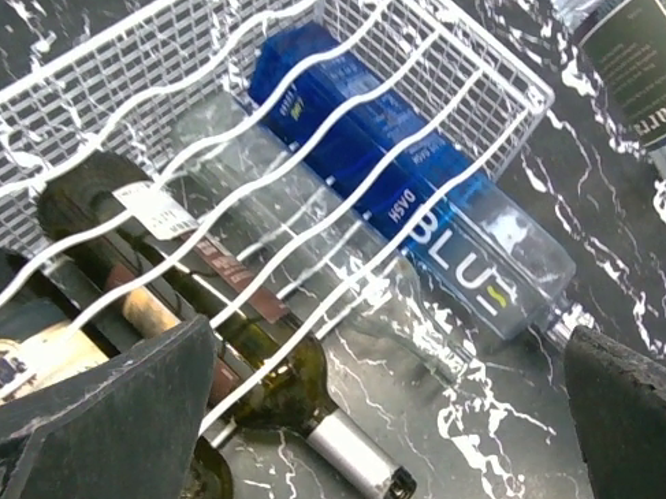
**Question:** Which answer, left or right, is the true side of the gripper where the blue bottle at (479, 245) sits in the camera view?
**Answer:** Right.

**Question:** Which side of the frame, right or left, holds the blue bottle at (479, 245)?
**Answer:** Right.

